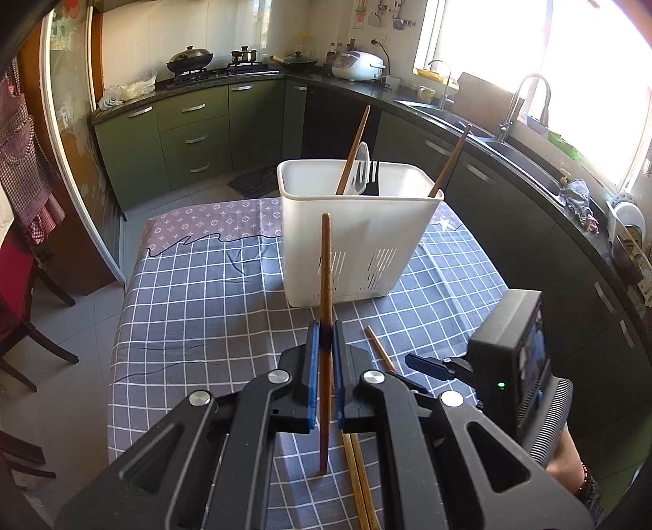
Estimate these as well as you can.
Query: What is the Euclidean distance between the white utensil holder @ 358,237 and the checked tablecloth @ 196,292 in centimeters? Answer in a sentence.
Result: The Euclidean distance from the white utensil holder @ 358,237 to the checked tablecloth @ 196,292 measures 21.5 cm.
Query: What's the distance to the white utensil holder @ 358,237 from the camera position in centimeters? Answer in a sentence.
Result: The distance from the camera to the white utensil holder @ 358,237 is 21.5 cm.
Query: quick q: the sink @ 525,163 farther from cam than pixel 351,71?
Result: no
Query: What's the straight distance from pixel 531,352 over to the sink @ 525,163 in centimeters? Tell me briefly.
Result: Straight-line distance, pixel 531,352 to the sink @ 525,163: 112.3 cm.
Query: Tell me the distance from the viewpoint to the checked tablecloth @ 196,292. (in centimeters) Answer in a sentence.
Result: The checked tablecloth @ 196,292 sits 28.9 cm from the camera.
